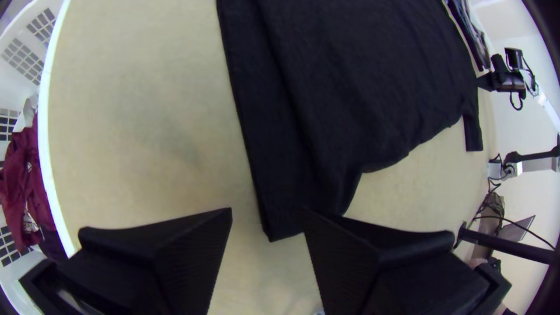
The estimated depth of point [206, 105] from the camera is 13.4 centimeters.
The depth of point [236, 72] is 13.7 centimeters.
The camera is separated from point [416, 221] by 20.1 centimeters.
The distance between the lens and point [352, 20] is 16.1 centimeters.
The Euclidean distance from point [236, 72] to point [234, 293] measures 17.9 centimeters.
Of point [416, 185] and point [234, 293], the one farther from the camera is point [416, 185].
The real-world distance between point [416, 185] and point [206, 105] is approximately 24.6 centimeters.
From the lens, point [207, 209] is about 13.7 centimeters away.
